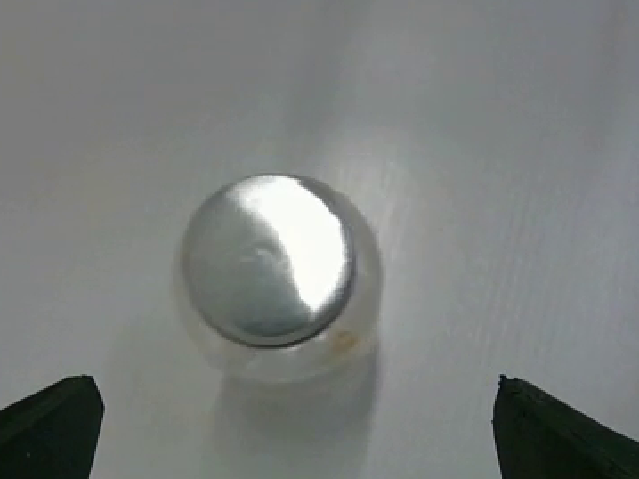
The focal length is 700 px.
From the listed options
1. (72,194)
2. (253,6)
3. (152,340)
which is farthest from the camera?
(253,6)

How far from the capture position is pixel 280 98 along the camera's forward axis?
1.228 ft

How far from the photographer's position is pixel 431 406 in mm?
322

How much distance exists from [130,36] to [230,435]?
0.221m

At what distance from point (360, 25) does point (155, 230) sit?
0.154 m

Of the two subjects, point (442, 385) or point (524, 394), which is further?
point (442, 385)

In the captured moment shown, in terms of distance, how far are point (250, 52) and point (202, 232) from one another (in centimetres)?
19.2

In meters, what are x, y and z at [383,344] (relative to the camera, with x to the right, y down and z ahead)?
(0.031, 0.051, 0.332)

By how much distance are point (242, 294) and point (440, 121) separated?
7.56 inches

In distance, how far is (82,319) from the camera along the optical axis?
1.125ft

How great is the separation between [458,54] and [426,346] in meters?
0.156

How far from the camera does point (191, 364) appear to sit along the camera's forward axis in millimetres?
333

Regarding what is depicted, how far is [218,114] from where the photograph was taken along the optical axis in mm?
373

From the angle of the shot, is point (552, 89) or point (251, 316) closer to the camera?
point (251, 316)

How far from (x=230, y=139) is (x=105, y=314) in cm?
10.9

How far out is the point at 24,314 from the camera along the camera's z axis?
0.345 m

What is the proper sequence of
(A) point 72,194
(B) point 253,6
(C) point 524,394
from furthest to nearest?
(B) point 253,6
(A) point 72,194
(C) point 524,394

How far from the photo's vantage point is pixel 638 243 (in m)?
0.341

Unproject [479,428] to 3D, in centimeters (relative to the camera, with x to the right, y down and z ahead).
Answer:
(7.5, 8.8, 31.8)

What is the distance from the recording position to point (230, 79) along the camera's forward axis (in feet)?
1.245

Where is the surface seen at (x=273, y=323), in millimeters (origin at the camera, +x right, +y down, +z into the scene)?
(-14, 25, 209)

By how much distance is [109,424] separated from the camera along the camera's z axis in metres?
0.326
